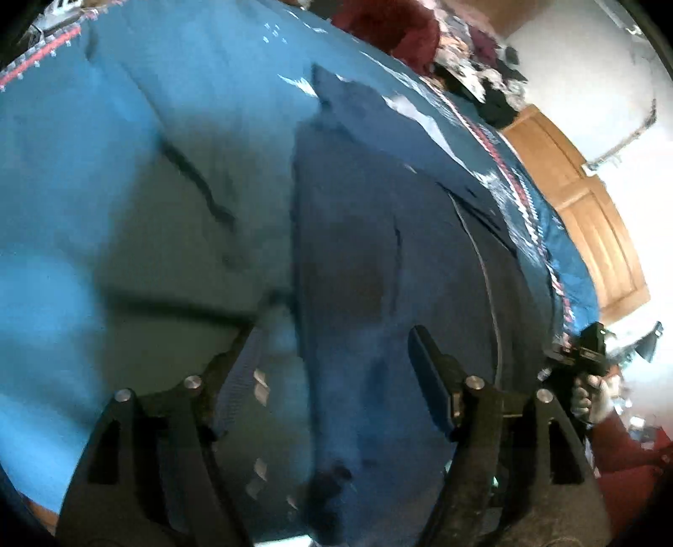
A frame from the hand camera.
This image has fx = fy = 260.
Which of the two, the point at x=513, y=104 or the point at x=133, y=361, is further from the camera? Return JSON. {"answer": "point at x=513, y=104"}
What's the distance from my viewpoint to the point at x=401, y=350 (inches)? Return JSON. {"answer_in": 6.3}
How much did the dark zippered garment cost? The photo can't show what the garment cost.
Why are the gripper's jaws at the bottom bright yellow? They aren't yellow; the gripper's jaws are black.
Please report the distance between the lens and the point at x=130, y=404. (Unit: inches) Return JSON. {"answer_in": 2.0}
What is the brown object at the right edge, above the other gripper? a wooden panel, possibly a headboard
Give me the range from the camera to the dark garment at x=379, y=253. (Unit: inches) Return JSON. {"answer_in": 7.4}
